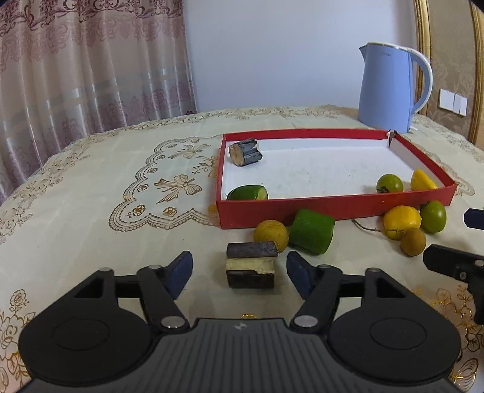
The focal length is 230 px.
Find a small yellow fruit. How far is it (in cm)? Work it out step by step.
Location: (270, 234)
Opposite edges: (256, 227), (288, 241)
Size in the image = √((288 - 256)² + (241 - 227)²) = 35 px
Physical size ≈ 2.8 cm
Depth = focal length · physical size / size in the image = 230 · 2.8 / 35 = 18.4 cm
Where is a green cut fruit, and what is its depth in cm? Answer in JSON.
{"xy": [248, 193], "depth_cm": 21.4}
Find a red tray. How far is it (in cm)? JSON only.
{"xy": [275, 209], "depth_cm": 20.0}
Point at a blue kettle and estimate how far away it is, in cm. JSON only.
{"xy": [390, 90], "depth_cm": 40.8}
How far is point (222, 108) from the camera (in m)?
1.272
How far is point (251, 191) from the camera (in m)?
0.214
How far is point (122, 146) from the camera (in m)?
0.462
